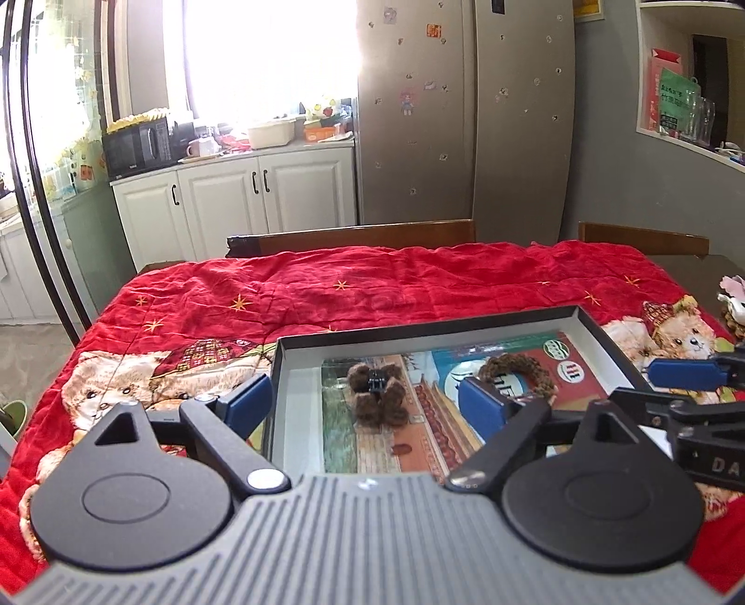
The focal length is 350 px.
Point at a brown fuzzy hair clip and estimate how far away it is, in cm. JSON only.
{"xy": [378, 391], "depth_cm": 25.6}
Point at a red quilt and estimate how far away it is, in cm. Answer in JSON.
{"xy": [187, 328], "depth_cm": 38.2}
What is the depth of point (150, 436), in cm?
6.8
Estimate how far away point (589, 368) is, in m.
0.295
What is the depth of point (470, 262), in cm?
48.7
